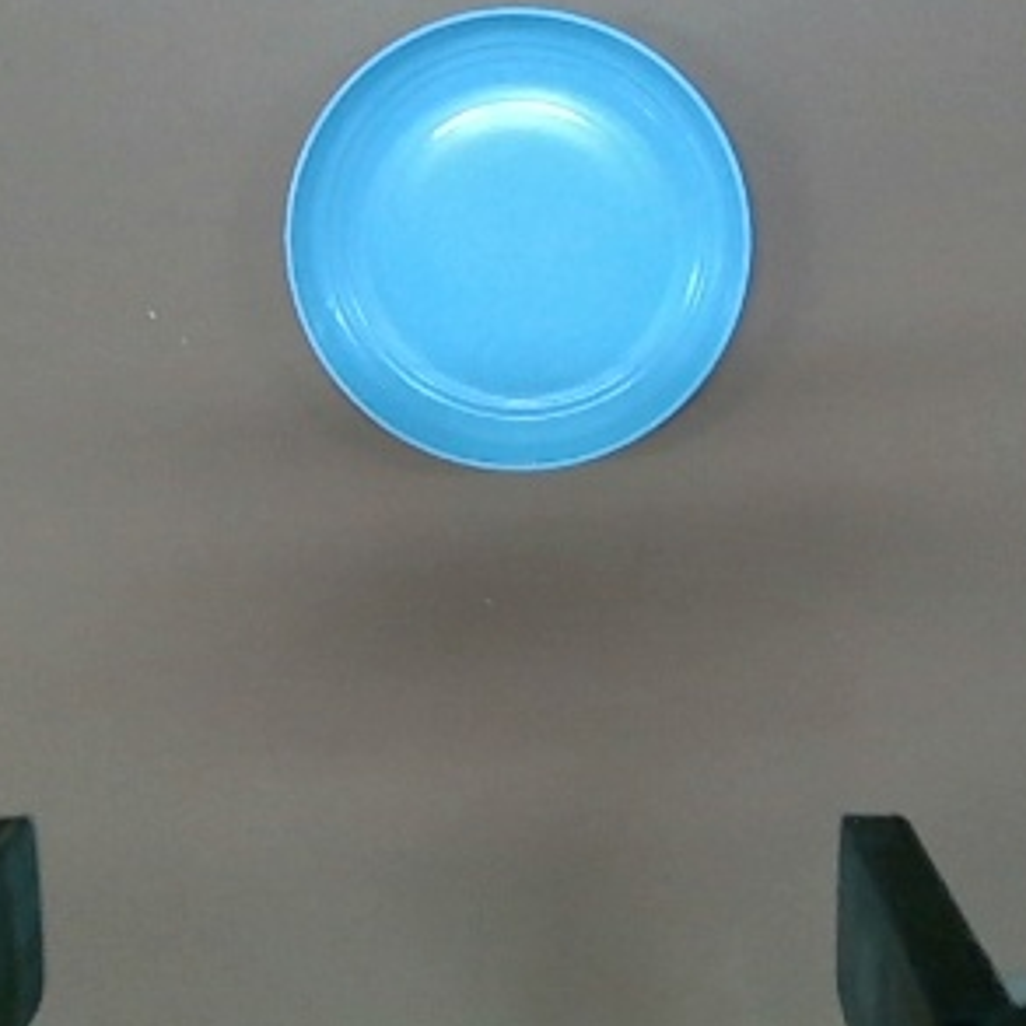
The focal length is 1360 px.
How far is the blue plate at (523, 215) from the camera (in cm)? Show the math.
Physical size ~ 19.8 cm
Edges: (518, 8), (518, 467)
Size in pixels = 467 - 8 = 459 px
Distance = focal length * physical size / size in pixels = 1360 * 19.8 / 459 = 58.7 cm
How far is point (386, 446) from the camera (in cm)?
62.2
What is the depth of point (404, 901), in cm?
66.5
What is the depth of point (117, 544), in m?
0.635
